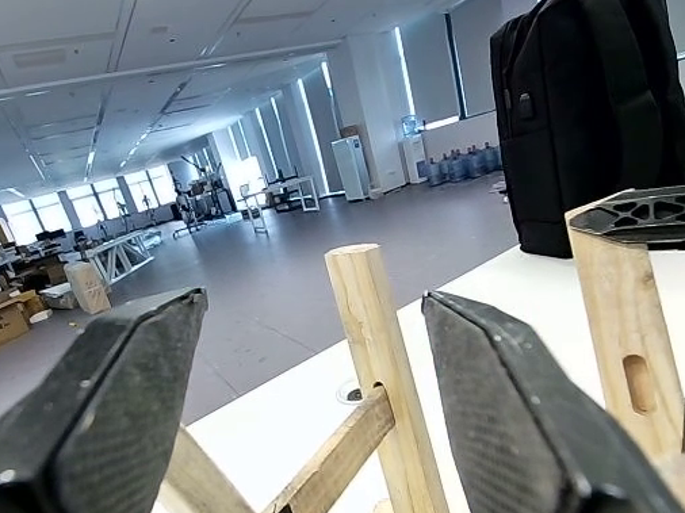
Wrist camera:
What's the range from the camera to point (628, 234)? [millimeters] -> Maybe 225 mm.
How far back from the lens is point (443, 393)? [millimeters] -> 89 mm or so.
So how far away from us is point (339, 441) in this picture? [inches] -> Its depth is about 8.0 in.
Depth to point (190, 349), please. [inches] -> Roughly 3.5 in from the viewpoint.
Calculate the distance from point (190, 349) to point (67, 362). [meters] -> Looks like 0.031 m.
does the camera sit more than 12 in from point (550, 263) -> Yes
